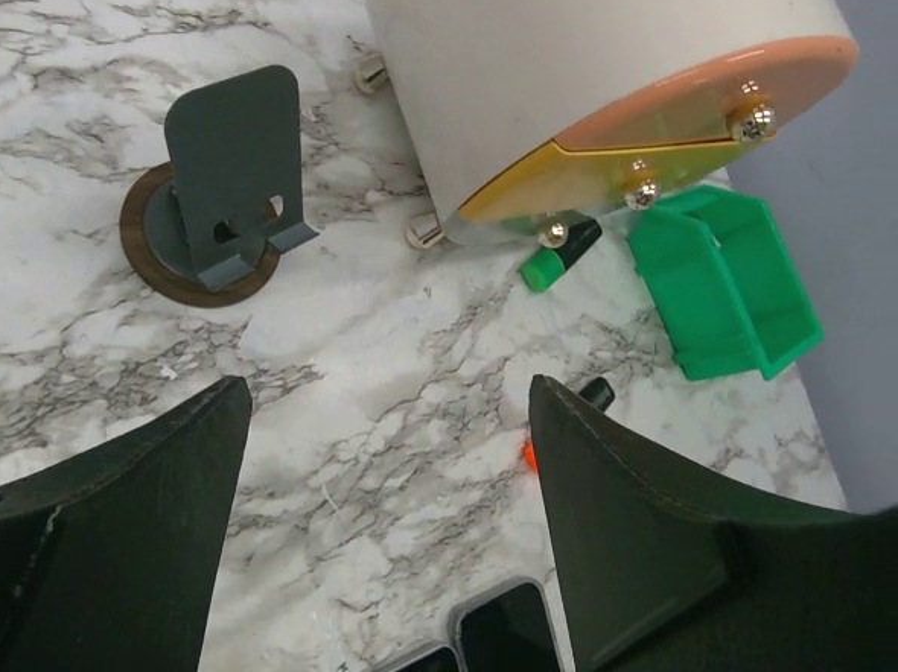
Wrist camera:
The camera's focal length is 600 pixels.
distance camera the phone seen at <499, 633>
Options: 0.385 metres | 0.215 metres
0.385 metres
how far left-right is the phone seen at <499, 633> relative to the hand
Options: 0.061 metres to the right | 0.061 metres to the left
0.061 metres to the right
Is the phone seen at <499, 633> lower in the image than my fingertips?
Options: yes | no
yes
